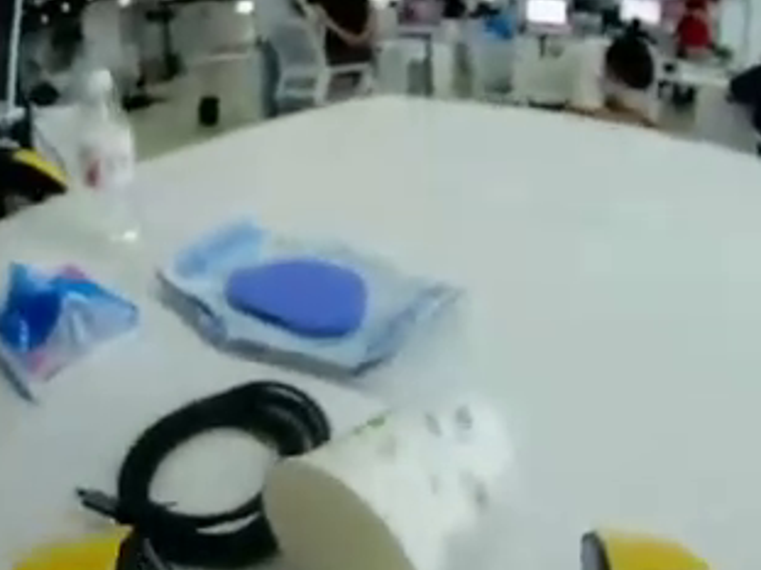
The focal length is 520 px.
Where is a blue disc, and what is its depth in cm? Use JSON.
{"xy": [309, 297], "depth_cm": 35.7}
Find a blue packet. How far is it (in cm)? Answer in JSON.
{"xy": [55, 316], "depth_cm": 31.0}
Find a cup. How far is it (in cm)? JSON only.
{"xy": [370, 512], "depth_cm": 14.3}
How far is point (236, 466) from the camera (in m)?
0.240
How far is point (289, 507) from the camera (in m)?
0.170
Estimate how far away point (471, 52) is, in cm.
399.9
